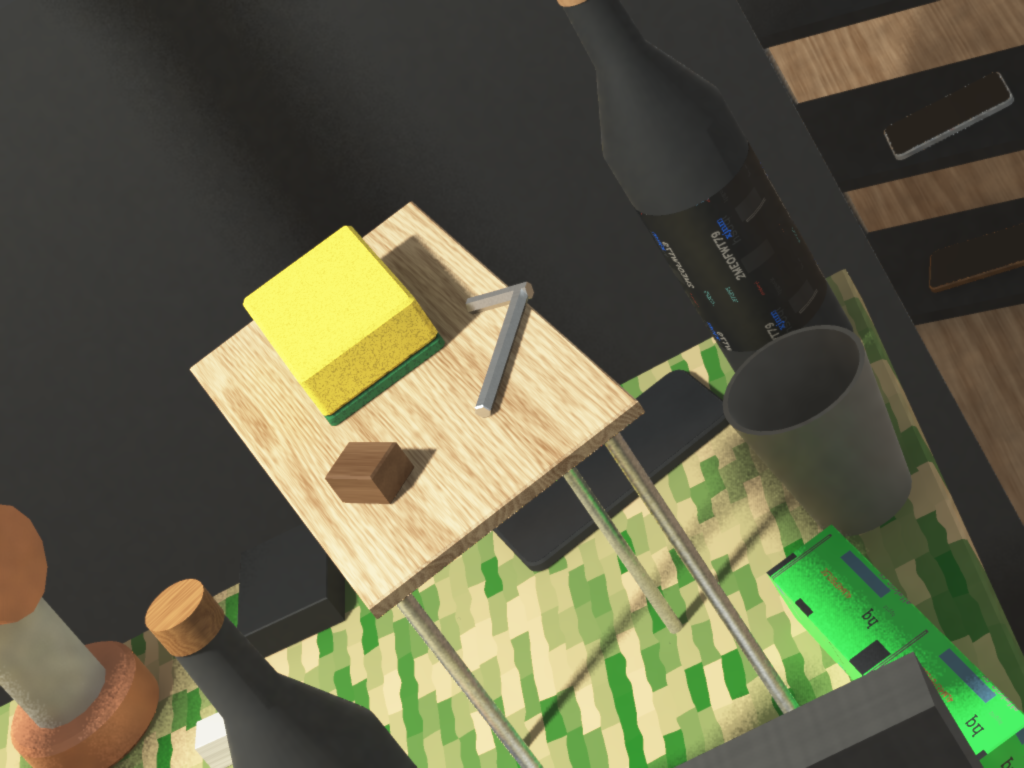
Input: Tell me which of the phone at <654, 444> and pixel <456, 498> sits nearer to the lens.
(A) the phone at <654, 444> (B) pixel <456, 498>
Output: B
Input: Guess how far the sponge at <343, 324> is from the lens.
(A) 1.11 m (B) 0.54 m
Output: A
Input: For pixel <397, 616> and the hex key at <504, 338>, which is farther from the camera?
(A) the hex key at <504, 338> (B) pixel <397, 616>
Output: B
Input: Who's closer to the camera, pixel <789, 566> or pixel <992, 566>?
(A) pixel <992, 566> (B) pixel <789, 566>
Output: B
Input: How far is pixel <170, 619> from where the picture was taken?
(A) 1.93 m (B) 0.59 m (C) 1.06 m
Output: C
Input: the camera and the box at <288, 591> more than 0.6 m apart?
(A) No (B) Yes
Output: B
